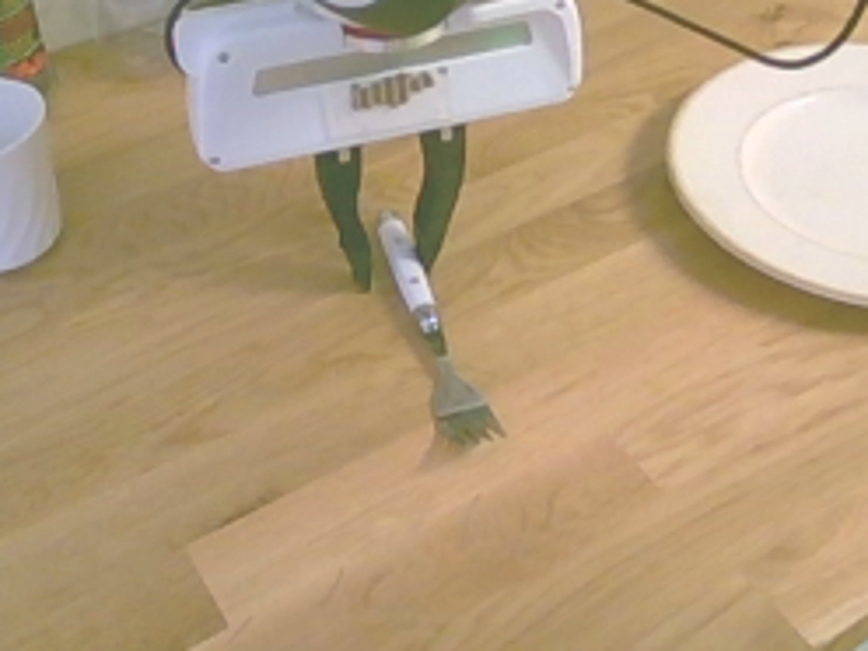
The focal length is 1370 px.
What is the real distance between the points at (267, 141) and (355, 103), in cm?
4.6
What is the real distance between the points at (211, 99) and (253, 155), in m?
0.04
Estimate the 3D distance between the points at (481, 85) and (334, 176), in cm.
8.8
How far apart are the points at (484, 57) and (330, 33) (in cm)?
8.2
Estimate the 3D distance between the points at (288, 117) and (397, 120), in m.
0.06
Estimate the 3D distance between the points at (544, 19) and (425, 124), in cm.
8.0
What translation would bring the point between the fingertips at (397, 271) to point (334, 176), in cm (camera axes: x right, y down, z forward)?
-2.7, -5.3, -6.0
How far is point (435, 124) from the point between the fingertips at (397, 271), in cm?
10.5
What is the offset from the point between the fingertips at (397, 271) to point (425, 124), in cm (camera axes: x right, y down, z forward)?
1.9, -8.0, -6.5
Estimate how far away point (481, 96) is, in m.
0.70
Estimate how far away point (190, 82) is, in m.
0.65
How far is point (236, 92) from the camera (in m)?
0.65
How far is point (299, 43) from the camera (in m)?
0.65
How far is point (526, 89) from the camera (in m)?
0.71
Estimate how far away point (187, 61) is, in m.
0.65
